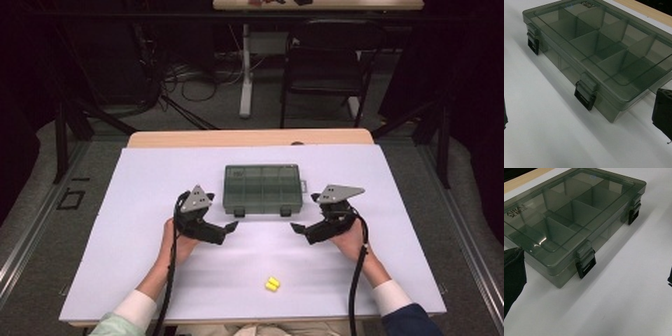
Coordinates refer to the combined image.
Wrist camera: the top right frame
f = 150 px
The point at 641,159 is at a depth of 15 centimetres.
Relative to the camera, the box at pixel 613,49 sits at a depth of 20 centimetres.
Along the camera's viewing axis, the point at 557,84 is 19 centimetres out.
The point at 626,59 is farther from the camera than the point at 552,129 by 4 centimetres.
The Euclidean distance from the box at pixel 613,49 to the point at 557,84 measures 9 centimetres.
